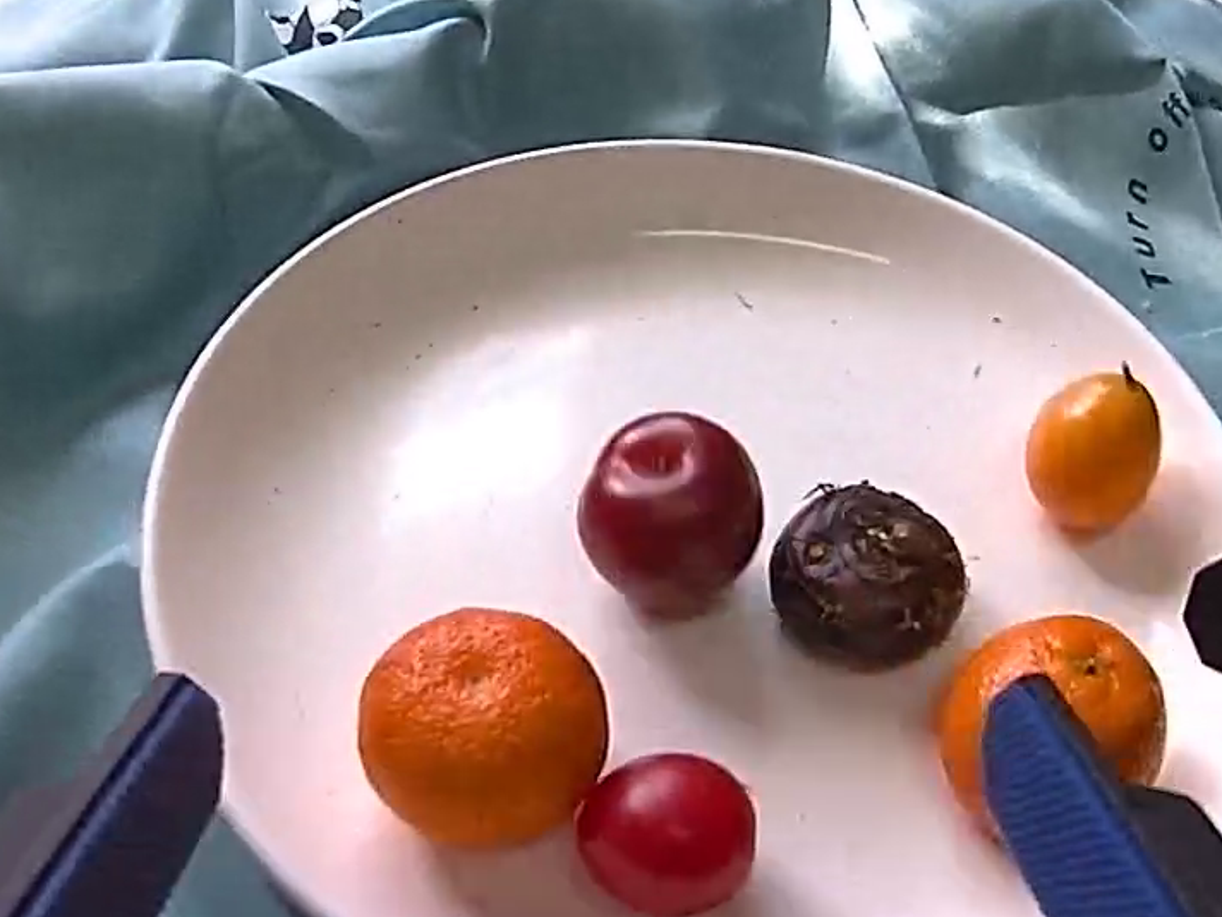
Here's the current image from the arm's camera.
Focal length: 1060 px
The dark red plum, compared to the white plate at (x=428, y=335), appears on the right side in the image.
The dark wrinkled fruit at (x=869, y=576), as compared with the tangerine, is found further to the right in the image.
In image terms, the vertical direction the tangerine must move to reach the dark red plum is up.
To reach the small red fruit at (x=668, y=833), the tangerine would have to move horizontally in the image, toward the right.
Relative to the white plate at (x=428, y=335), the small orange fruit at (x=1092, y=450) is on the right in the image.
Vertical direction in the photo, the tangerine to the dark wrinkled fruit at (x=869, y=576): up.
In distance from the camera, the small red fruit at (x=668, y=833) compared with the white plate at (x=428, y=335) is closer.
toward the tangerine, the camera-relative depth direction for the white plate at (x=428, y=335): closer
